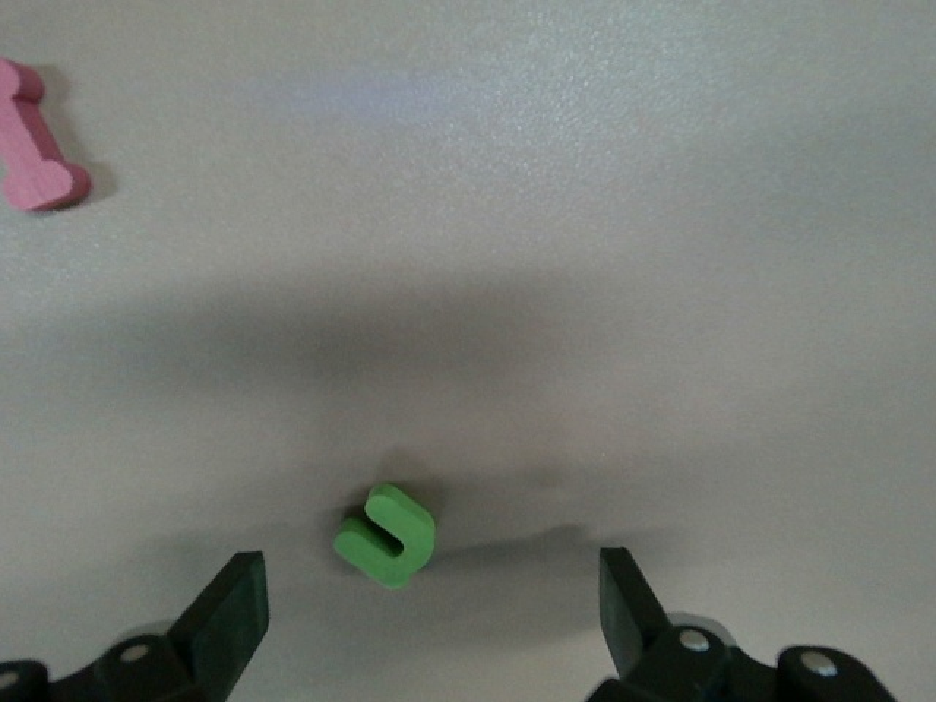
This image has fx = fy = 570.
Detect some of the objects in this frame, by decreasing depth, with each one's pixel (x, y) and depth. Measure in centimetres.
green foam letter: [402, 544]; 16.4 cm
pink foam letter: [38, 176]; 13.2 cm

